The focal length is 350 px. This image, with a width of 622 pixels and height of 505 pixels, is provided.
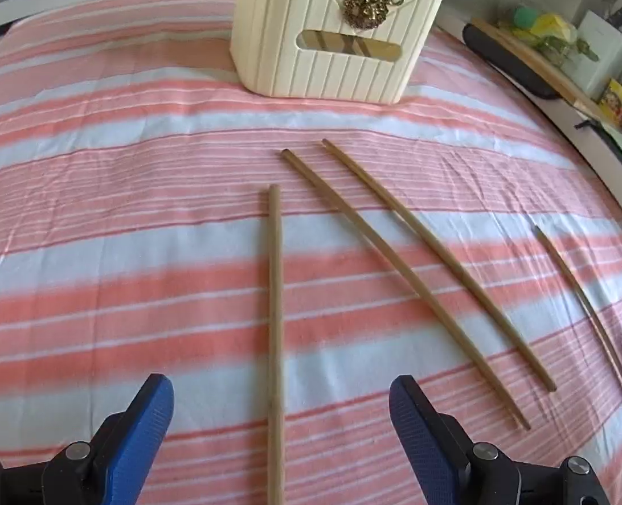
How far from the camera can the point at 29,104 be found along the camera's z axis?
21.5 centimetres

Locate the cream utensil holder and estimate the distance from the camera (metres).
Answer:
[327, 48], 0.252 metres

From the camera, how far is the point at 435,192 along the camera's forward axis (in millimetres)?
251

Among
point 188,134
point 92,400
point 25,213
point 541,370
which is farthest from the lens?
point 188,134

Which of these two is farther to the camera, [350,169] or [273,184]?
[350,169]

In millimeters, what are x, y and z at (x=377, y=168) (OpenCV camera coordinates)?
(49, -61, 247)

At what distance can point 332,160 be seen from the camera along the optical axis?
24.0cm

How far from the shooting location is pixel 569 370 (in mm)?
189

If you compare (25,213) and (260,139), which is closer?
(25,213)

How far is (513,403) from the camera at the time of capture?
0.160 meters

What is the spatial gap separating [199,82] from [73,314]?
0.220 metres

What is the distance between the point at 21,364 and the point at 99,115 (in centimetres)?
19.1

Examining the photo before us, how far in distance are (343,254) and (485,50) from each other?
64.3 cm

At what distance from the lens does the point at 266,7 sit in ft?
0.708

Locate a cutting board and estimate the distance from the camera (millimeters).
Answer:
[533,59], 495 millimeters

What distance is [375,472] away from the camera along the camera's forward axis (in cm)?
12.9

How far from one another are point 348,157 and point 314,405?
0.165m

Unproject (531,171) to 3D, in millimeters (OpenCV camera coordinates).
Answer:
(248, -96, 332)

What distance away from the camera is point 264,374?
14.5cm
